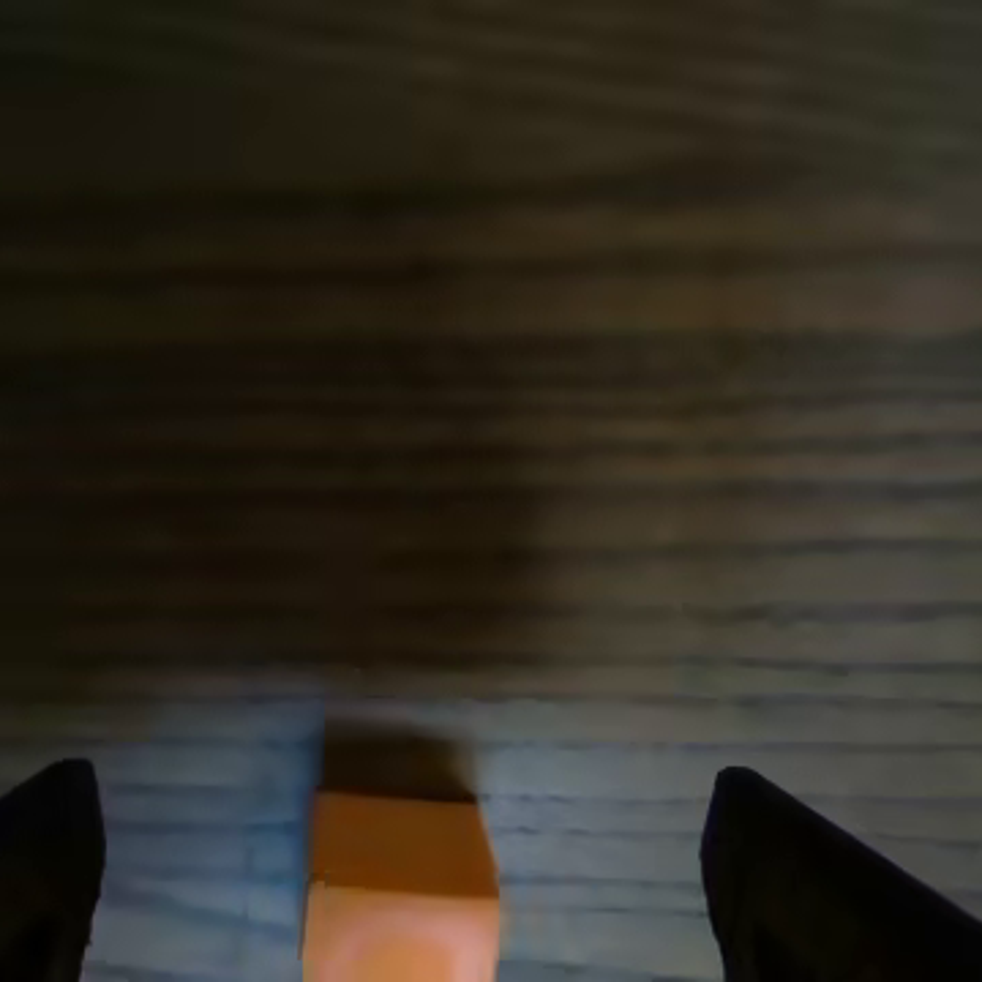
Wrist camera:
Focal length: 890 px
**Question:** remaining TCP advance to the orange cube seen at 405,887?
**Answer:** The orange cube seen at 405,887 lies ahead of the gripper tips, along the gripper axis, by 1.3 centimeters.

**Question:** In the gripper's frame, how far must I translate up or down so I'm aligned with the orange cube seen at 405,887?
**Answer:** The gripper's vertical error to the orange cube seen at 405,887, expressed in its own frame, is 2.7 centimeters down.

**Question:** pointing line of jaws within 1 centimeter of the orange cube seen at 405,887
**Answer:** no

